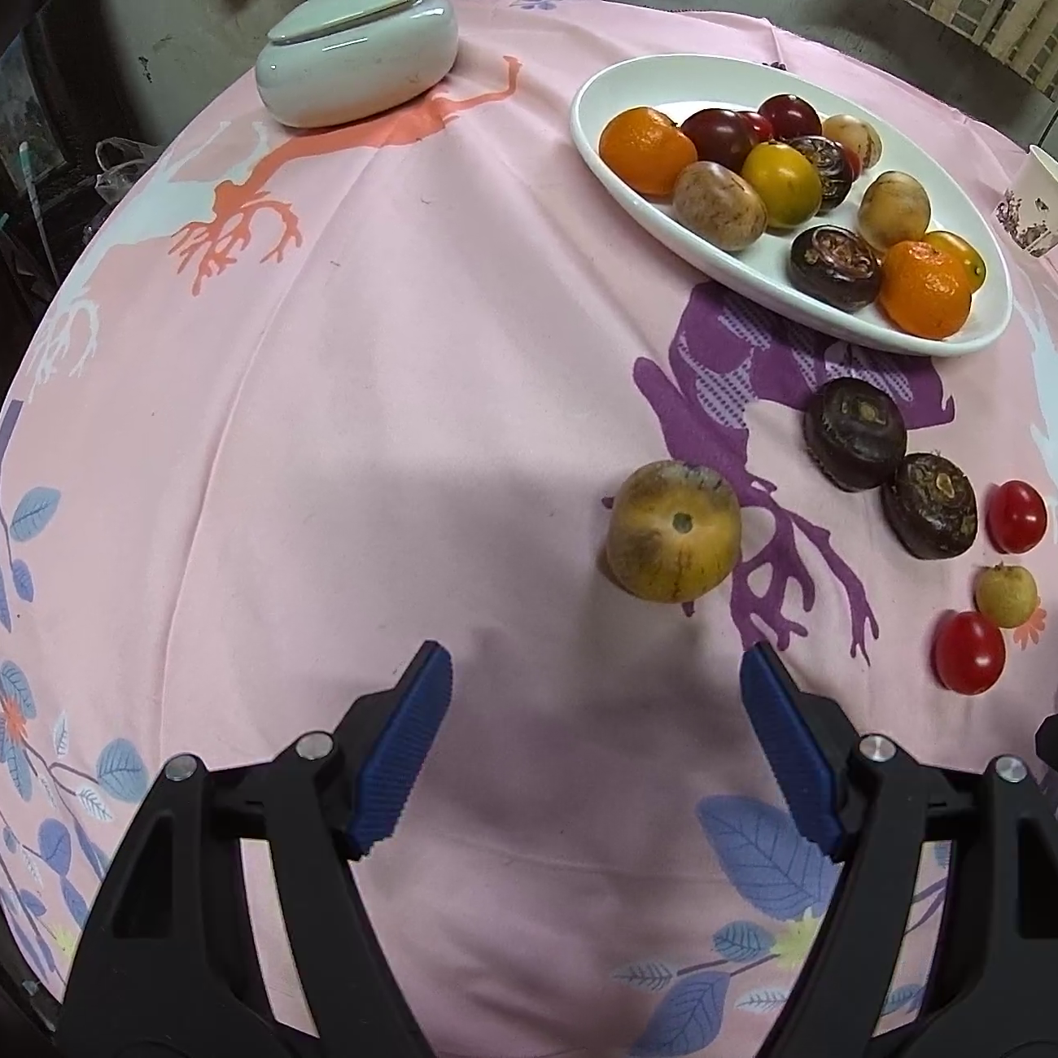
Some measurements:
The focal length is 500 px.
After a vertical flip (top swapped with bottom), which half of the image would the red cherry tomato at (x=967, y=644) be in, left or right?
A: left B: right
B
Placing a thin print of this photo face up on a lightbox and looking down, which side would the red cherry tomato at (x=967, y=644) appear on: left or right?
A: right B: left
A
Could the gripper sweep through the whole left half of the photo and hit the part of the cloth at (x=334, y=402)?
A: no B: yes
B
